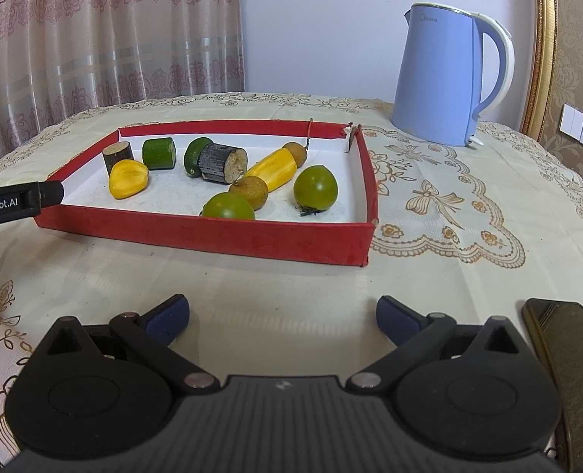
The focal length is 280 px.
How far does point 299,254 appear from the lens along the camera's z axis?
0.18 m

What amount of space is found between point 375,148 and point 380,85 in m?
0.90

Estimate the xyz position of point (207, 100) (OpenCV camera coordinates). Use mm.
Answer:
(-182, -297, 554)

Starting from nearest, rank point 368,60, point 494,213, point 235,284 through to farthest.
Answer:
point 235,284, point 494,213, point 368,60

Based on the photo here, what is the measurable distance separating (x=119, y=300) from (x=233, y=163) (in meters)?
0.16

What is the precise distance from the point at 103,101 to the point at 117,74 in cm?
12.8

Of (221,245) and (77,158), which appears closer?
(221,245)

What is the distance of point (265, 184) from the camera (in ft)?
0.74

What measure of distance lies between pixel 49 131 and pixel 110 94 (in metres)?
0.41

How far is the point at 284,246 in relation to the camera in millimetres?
177

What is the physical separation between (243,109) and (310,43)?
83.7 cm

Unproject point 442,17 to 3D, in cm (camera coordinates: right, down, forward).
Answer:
(23.0, -32.3, 28.3)

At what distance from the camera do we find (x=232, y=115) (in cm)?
45.7

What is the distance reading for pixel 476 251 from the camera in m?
0.20

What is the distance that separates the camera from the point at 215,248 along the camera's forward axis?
0.610 ft

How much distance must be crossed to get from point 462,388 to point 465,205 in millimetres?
254

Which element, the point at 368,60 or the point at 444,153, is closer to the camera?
the point at 444,153

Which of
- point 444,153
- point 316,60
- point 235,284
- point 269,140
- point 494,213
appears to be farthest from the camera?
point 316,60

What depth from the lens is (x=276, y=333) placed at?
0.15 meters

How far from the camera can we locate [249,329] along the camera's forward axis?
0.15m

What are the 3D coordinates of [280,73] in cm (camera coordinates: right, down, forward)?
(-4.9, -76.6, 118.1)

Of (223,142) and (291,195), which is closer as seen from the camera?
(291,195)

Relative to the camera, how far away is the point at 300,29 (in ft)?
3.32
